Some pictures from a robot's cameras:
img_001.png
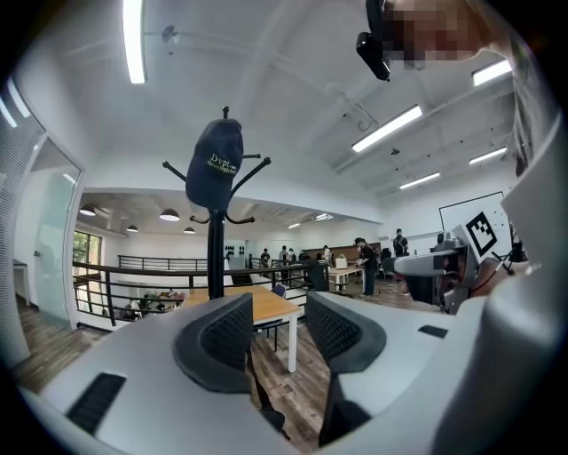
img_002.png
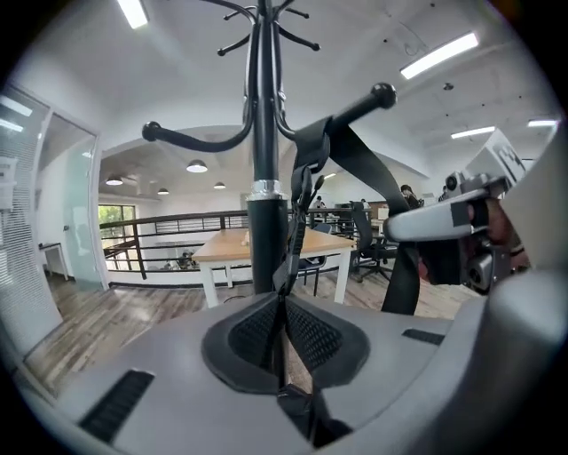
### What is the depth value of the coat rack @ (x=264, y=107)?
about 0.129 m

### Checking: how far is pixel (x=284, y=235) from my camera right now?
about 0.149 m

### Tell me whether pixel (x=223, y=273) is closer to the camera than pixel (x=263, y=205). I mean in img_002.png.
no

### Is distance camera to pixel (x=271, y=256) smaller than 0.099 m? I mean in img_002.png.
no

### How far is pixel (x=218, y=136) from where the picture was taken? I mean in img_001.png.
about 0.252 m

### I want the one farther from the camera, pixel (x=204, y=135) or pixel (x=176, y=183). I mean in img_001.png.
pixel (x=176, y=183)

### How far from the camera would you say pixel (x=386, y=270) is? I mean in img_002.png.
about 1.687 m

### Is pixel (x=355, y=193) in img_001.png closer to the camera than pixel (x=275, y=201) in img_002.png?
no

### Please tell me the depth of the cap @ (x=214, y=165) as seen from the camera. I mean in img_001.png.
about 0.270 m

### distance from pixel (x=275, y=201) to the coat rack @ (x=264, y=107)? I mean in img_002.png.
about 0.119 m

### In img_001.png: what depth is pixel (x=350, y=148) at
about 2.841 m

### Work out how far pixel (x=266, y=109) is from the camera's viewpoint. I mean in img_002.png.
about 0.129 m

